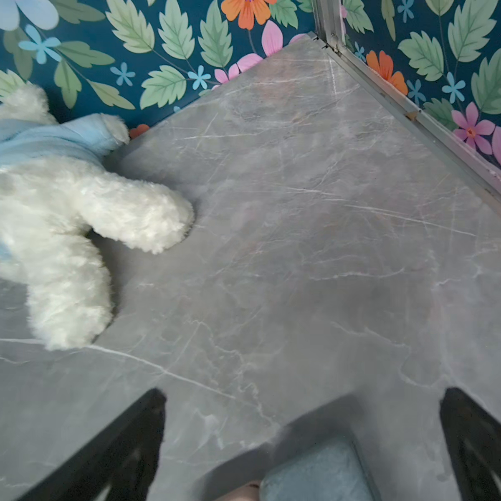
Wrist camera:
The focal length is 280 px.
How far ahead, along the approach direction, is the white teddy bear seen at (57, 208) from the gripper fingers?
17.8 cm from the fingertips.
Sideways distance, fingertips to the white teddy bear seen at (57, 208)?
Something like 21.6 cm left.
